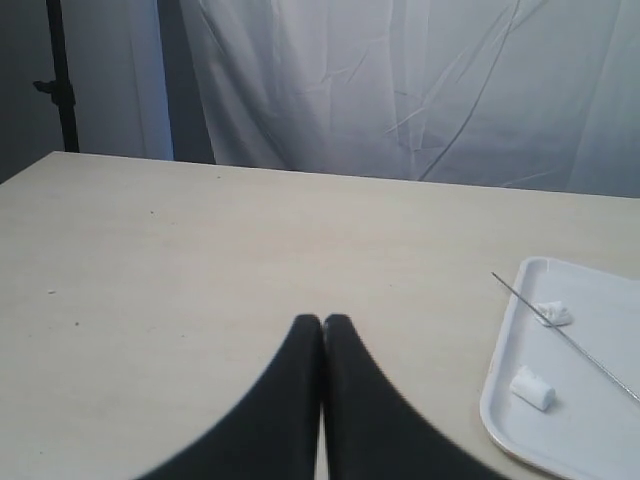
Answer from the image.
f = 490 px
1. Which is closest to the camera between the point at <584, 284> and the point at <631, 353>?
Should be the point at <631, 353>.
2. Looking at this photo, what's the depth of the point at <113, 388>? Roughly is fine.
35 cm, roughly.
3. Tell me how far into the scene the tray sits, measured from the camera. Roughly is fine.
Depth: 34 cm.
